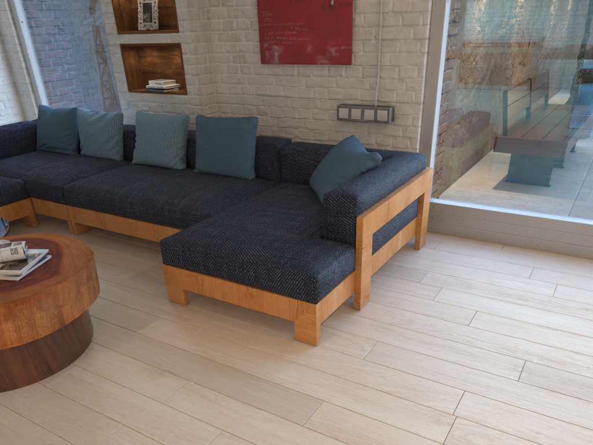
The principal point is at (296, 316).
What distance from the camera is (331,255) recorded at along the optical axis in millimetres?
2482

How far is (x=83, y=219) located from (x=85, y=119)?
1.08 m

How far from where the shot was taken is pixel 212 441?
1.96 meters

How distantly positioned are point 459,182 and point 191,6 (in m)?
2.35

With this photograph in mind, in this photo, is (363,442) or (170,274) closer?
(363,442)

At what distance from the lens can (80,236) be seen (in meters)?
3.92

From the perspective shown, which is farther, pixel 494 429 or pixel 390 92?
pixel 390 92

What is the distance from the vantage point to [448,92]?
3303mm

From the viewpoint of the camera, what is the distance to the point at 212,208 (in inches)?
125

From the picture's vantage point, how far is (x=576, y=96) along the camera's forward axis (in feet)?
9.68

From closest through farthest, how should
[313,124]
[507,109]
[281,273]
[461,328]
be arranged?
[281,273] → [461,328] → [507,109] → [313,124]

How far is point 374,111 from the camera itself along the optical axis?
344 centimetres

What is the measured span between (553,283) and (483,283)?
1.33ft

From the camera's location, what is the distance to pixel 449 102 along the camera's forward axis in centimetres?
333

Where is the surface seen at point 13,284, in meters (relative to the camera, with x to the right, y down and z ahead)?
(-1.24, -0.14, 2.21)

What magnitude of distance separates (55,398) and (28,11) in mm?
4624

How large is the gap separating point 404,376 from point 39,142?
4.14 meters

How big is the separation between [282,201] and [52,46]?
142 inches

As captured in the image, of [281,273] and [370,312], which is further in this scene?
[370,312]

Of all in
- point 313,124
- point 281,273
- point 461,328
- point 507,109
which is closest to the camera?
point 281,273

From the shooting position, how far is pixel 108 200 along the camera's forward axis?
3524 millimetres

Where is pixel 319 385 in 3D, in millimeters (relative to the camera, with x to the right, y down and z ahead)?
(104, 303, 2241)

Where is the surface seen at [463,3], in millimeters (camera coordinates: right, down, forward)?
(1005, -1881, 3037)
